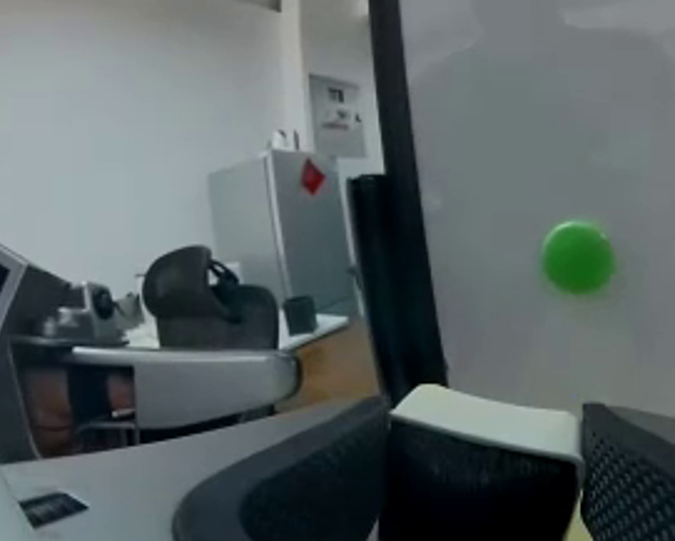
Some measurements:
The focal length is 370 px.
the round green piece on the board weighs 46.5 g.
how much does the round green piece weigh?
46.5 g

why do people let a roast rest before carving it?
resting helps the meat hold on to its juices when it's cut.

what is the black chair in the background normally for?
it's for sitting on, usually while working at a desk.

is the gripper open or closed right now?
it's closed around a block, so its fingers aren't touching each other.

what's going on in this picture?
a gripper's dark fingers have a white and black block between them in front of a pale board with a round green piece on it, with a desk, a black chair and a tall grey cabinet or fridge in the background.

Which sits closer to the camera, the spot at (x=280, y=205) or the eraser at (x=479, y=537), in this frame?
eraser at (x=479, y=537)

